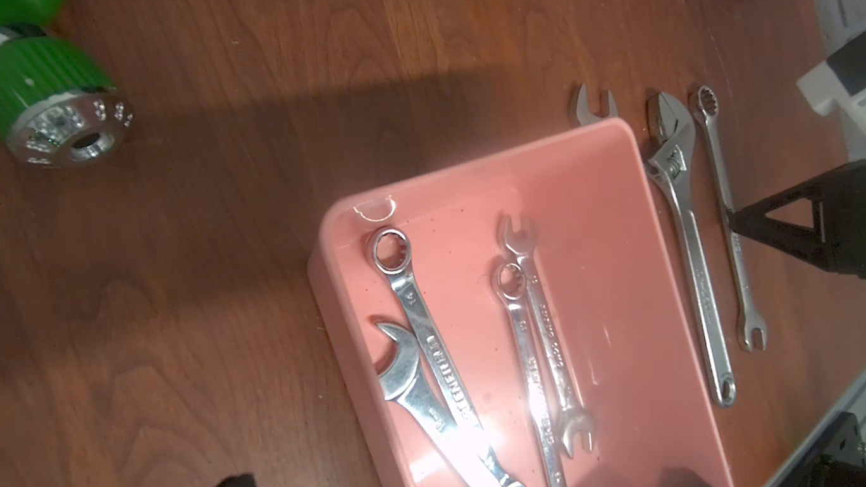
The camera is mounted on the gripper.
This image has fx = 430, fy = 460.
the wrenches at pixel (441, 370) L-R distance from jaws = 1.2 cm to the left
viewer distance to the wrenches at pixel (441, 370) = 23.1 cm
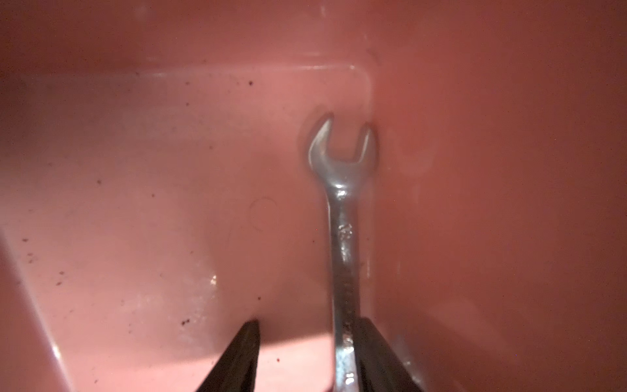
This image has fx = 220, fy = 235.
the wrench at pixel (342, 237) L-R distance from jaws = 1.4 cm to the right
viewer distance to the wrench at pixel (342, 237) = 9.3 cm
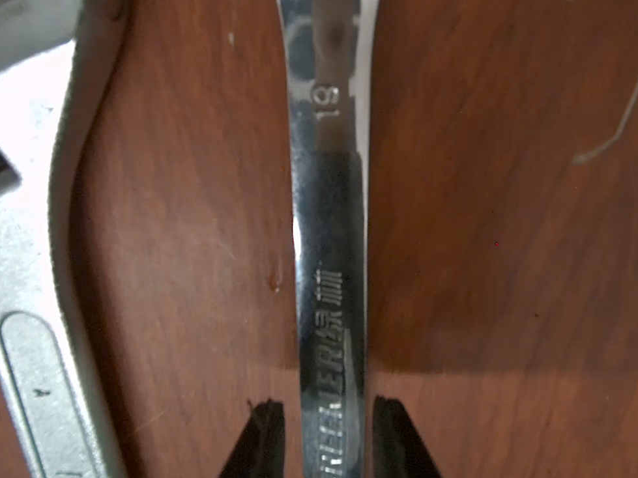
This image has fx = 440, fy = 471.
the small combination wrench at pixel (329, 203) L-R distance from jaws = 0.2 cm to the left
viewer distance to the small combination wrench at pixel (329, 203) = 8.1 cm
